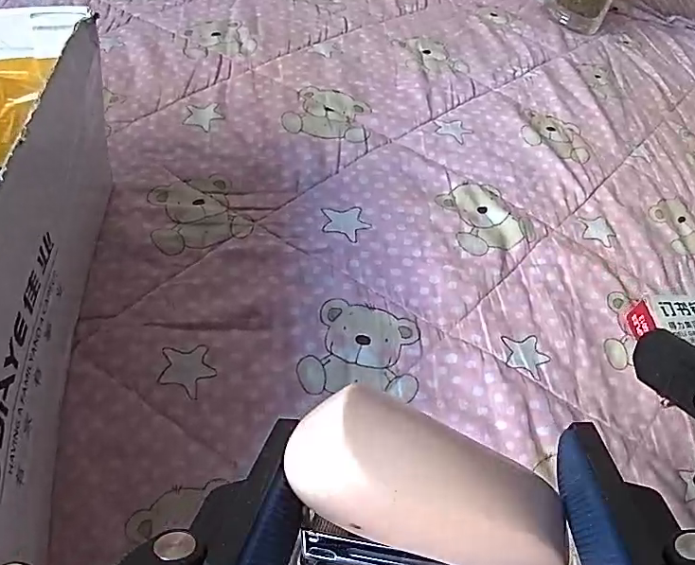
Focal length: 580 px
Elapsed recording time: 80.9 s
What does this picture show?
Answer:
A robot gripper with dark jaws is over a pink quilted cloth, with a box standing on the left and a few other items at the edges.
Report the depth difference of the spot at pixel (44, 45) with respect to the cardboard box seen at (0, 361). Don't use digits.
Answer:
Eighty millimetres
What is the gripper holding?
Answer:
A smooth, pale pinkish-beige object
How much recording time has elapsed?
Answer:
The elapsed recording time is 80.9 s.
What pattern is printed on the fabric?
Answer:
It has teddy bears, stars and small white dots.
